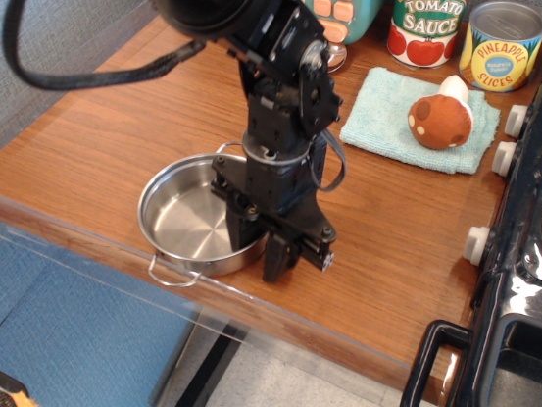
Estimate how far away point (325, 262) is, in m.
0.371
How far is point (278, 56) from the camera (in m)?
0.269
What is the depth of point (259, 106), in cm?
32.2
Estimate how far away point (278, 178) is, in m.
0.343
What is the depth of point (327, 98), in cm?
32.3
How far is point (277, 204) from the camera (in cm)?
35.8
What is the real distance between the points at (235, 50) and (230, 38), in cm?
2.1
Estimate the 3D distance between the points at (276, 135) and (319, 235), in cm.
6.8
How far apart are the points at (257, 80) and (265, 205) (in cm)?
7.7
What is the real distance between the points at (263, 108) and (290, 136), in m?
0.021
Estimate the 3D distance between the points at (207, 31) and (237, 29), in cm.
1.2
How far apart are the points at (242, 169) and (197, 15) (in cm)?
17.4
